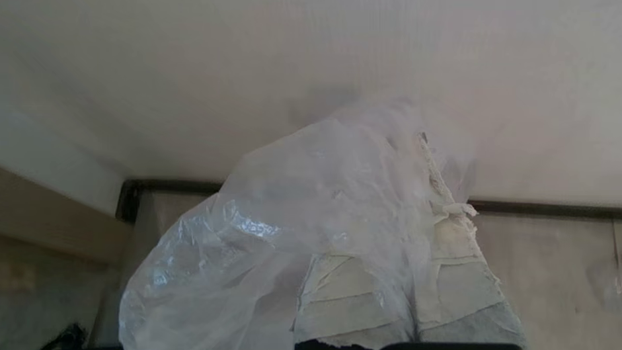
Which is the closer of the two, point (476, 157) or point (487, 236)? Answer: point (476, 157)
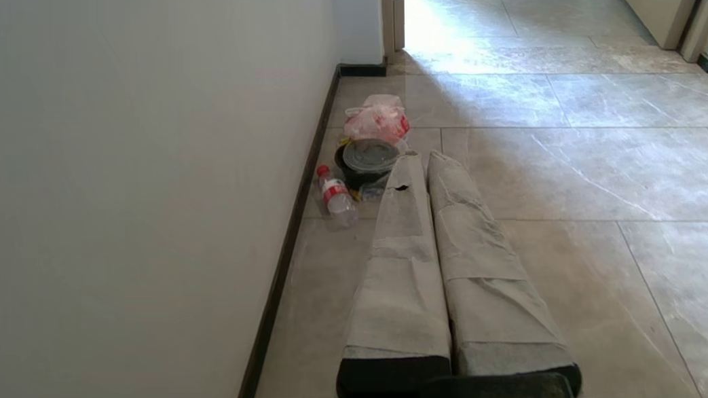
Which is the closer of the two, point (554, 113) or point (47, 71)? Answer: point (47, 71)
